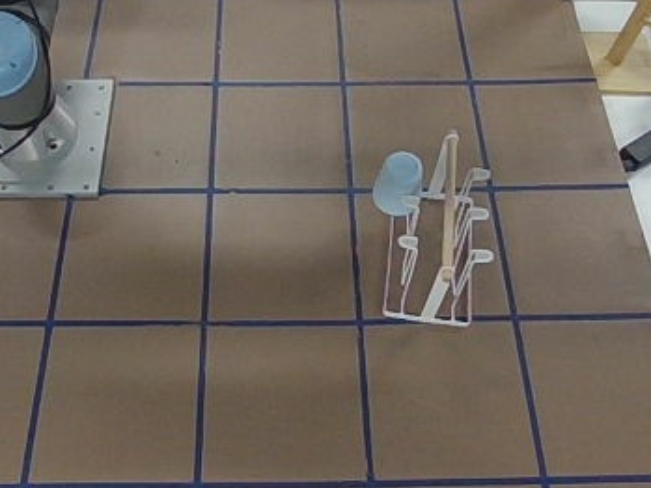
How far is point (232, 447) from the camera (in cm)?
97.1
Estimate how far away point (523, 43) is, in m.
1.345
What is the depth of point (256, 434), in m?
0.979
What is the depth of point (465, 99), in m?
1.274
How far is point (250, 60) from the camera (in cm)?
133.0
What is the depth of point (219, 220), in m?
1.153
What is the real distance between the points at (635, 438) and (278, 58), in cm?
87.9
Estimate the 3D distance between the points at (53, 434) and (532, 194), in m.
0.854
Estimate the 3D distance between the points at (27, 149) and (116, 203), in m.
0.173
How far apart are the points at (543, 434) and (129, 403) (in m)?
0.594
